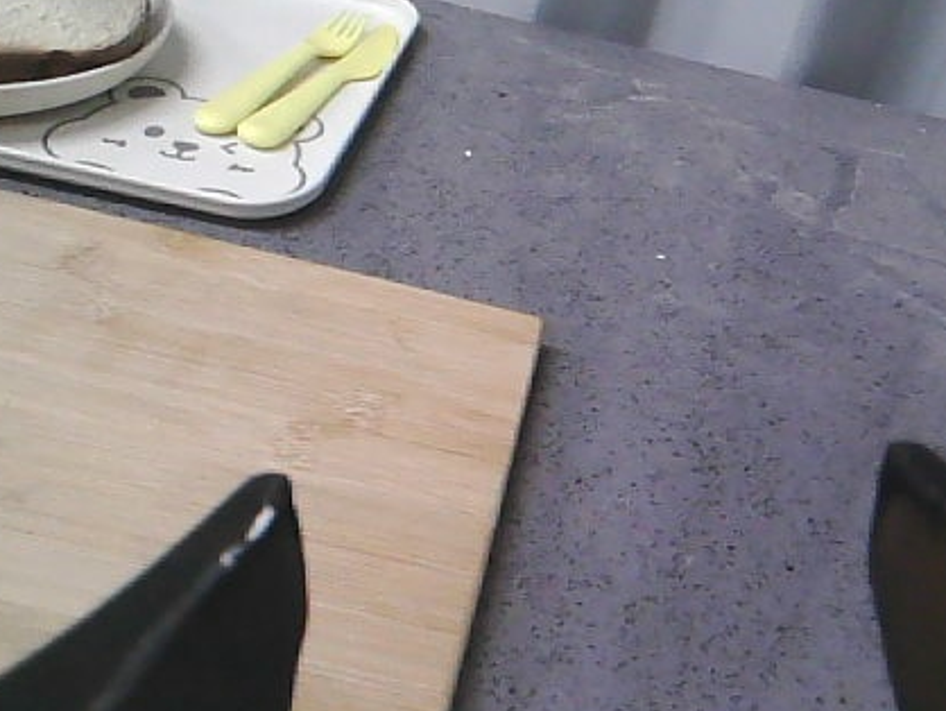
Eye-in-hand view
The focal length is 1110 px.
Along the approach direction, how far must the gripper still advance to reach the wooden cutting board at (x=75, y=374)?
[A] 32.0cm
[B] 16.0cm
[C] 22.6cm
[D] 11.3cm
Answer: [C] 22.6cm
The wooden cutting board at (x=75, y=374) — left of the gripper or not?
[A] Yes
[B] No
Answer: [A] Yes
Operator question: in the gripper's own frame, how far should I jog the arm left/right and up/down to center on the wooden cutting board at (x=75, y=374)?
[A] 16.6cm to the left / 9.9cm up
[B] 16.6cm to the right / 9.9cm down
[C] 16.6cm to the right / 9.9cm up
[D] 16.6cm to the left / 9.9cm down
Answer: [D] 16.6cm to the left / 9.9cm down
